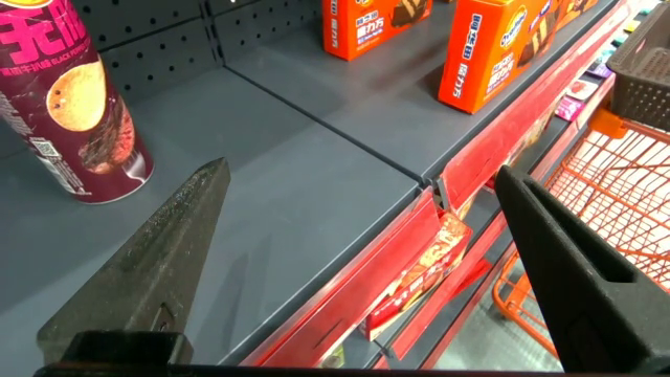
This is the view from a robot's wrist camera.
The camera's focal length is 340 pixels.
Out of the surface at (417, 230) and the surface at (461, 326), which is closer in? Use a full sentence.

Checking the surface at (417, 230) against the surface at (461, 326), the one with less depth is the surface at (417, 230).

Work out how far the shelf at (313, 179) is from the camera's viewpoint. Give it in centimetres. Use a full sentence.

The depth of the shelf at (313, 179) is 26.9 cm.

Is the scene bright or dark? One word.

Bright

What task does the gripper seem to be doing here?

It seems to be picking or placing packaged snacks on a store shelf.

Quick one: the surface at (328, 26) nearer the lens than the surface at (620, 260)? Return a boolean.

false

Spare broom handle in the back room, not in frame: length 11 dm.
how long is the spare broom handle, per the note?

11 dm

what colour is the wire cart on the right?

Orange

